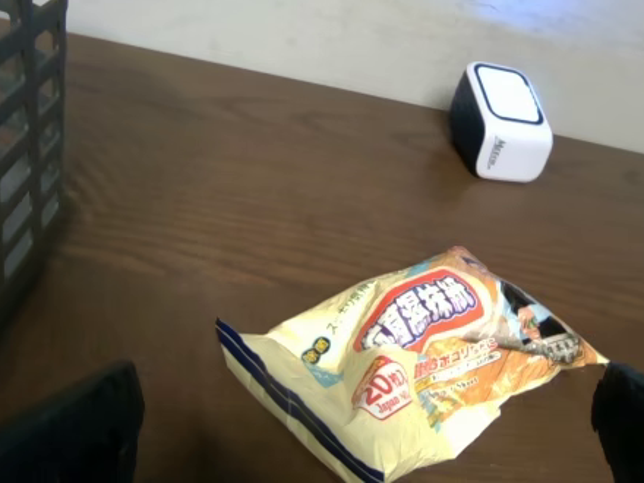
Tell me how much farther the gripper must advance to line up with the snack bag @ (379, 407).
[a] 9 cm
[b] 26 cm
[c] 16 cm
a

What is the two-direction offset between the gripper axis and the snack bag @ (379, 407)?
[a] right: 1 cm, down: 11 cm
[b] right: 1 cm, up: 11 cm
a

